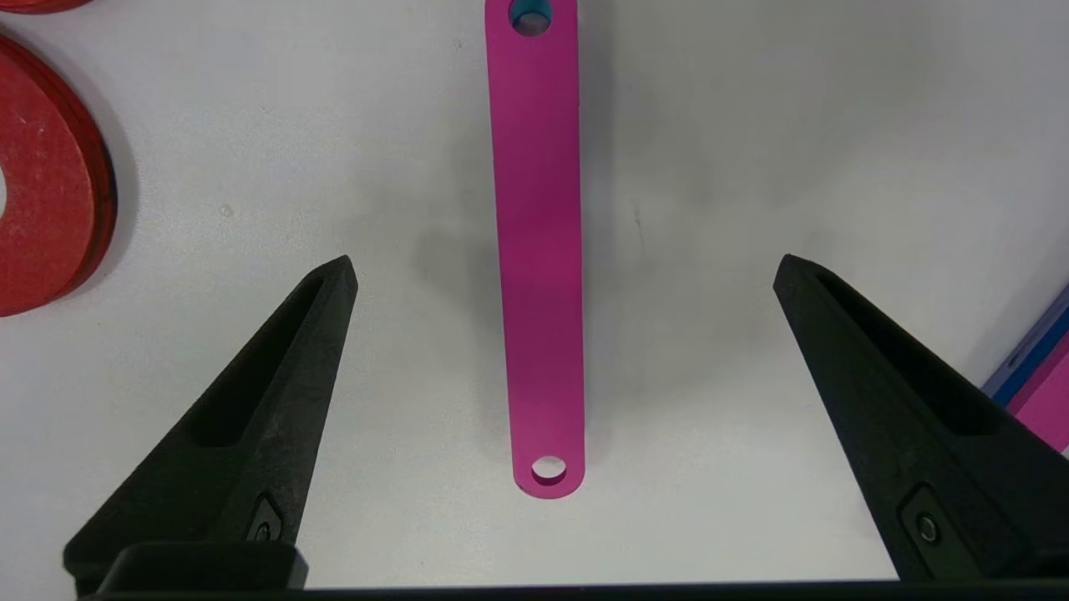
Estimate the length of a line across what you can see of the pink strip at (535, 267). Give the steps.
Real size: about 11.6 cm
Endpoints: (531, 37), (540, 497)
Size in the image = sqrt((540 - 531)^2 + (497 - 37)^2) = 460 px
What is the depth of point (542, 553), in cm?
16.9
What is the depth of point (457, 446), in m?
0.158
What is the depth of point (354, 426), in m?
0.155
